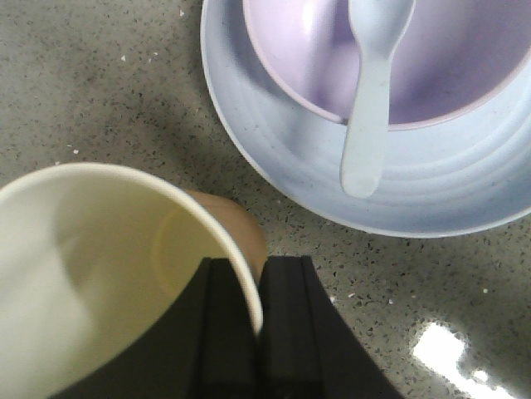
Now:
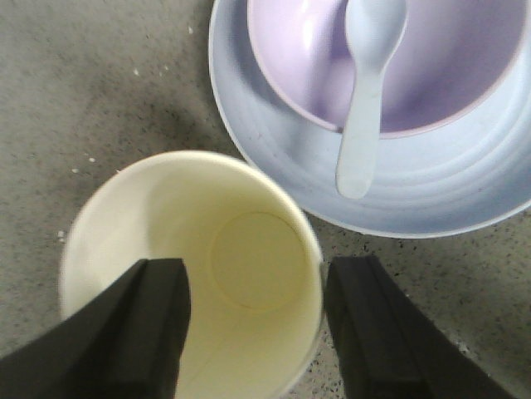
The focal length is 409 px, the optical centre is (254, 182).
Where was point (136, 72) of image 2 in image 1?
[123, 58]
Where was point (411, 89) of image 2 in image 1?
[421, 75]
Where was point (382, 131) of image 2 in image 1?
[390, 123]
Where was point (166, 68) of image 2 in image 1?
[155, 54]
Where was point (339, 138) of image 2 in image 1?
[344, 130]
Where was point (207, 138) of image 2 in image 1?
[200, 129]
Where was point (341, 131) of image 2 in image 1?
[346, 123]
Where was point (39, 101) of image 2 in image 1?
[19, 90]
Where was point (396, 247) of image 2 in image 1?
[402, 245]
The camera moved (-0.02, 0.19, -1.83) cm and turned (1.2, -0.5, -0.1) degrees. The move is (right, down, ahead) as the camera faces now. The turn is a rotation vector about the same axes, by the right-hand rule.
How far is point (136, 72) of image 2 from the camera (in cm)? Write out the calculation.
In image 1: (123, 58)
Lens distortion: small
Without the rotation = (123, 58) rotated by (-1.2, 0.5, 0.1) degrees = (128, 67)
Shift in x = 128 - 136 = -8 px, too small to triangulate
Depth by eye: about 29.9 cm
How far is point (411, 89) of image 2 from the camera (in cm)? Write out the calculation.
In image 1: (421, 75)
Lens distortion: small
Without the rotation = (421, 75) rotated by (-1.2, 0.5, 0.1) degrees = (424, 84)
Shift in x = 424 - 411 = 13 px
Pixels from centre = 424 - 254 = 170 px
Depth = (focal length * move right - pixels from centre * move ahead) / shift = (409 * (-0.02) - 170 * (-1.83)) / 13 = (-8.18 - (-311.1)) / 13 = 302.92 / 13 = 23.3 cm
